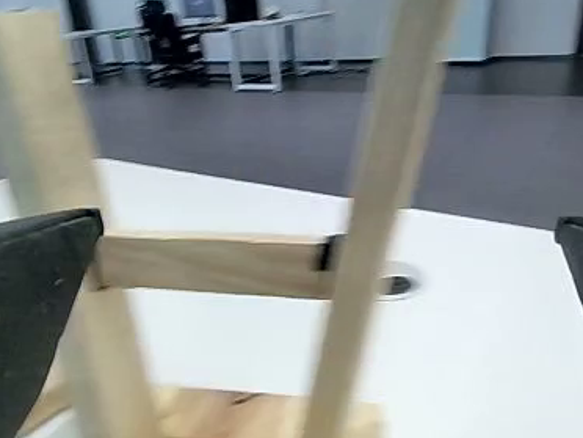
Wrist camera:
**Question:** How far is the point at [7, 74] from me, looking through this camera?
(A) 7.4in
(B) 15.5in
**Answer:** (A)

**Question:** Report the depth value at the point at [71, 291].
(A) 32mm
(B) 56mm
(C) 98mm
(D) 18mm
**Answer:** (C)

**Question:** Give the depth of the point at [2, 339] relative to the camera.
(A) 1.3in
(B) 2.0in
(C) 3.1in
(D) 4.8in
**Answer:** (C)

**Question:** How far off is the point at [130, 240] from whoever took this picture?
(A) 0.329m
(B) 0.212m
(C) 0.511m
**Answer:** (B)

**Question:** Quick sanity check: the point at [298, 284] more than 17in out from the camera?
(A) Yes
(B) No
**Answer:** (B)

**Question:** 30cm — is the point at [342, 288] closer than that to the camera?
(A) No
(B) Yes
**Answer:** (B)

